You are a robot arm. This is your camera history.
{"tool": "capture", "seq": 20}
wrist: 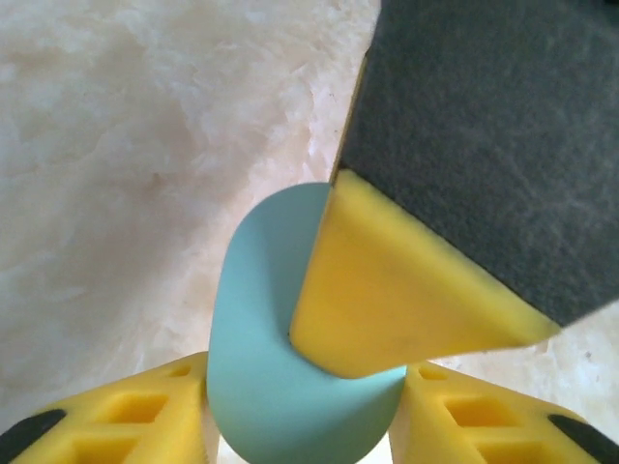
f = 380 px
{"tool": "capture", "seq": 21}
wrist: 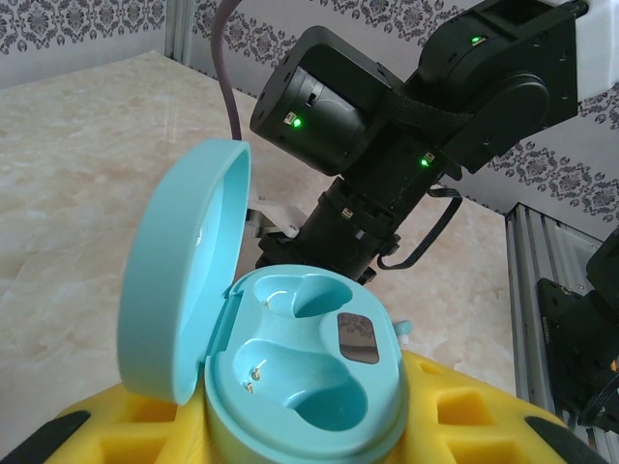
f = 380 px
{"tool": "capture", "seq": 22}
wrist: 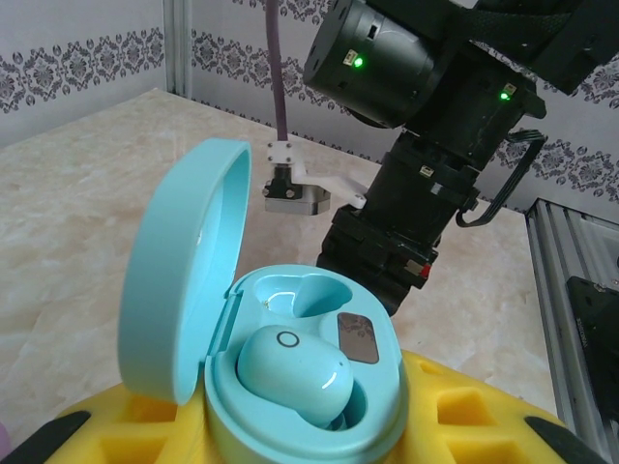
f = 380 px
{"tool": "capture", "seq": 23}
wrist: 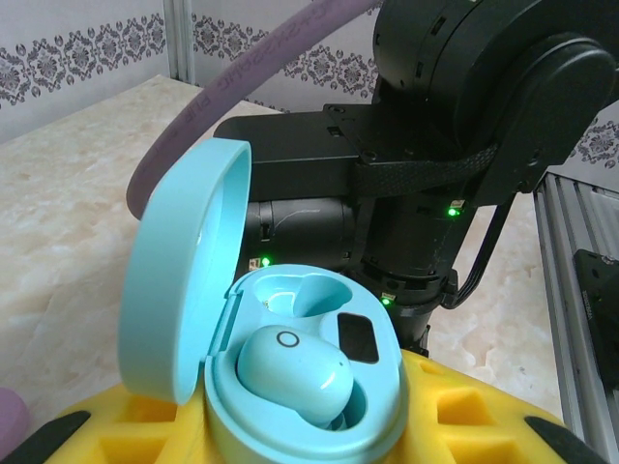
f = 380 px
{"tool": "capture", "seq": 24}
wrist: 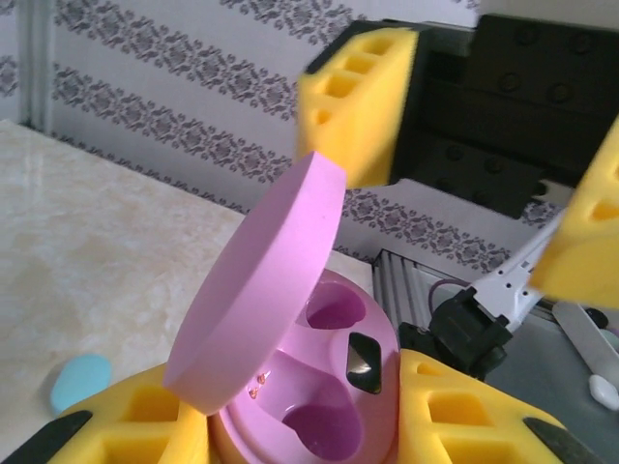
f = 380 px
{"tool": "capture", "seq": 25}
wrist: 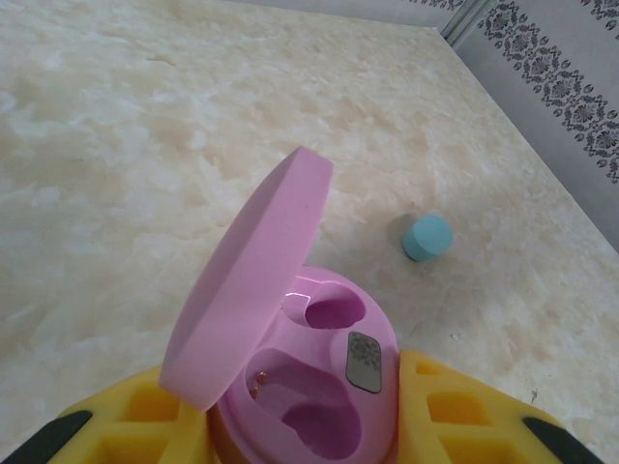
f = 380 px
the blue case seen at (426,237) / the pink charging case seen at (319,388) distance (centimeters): 33.1
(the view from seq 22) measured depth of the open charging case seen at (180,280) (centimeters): 5.4
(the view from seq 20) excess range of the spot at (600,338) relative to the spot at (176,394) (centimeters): 21.3
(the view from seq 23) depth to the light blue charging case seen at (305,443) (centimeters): 5.9
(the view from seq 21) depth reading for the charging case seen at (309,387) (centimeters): 7.5
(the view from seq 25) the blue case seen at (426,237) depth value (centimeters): 38.6
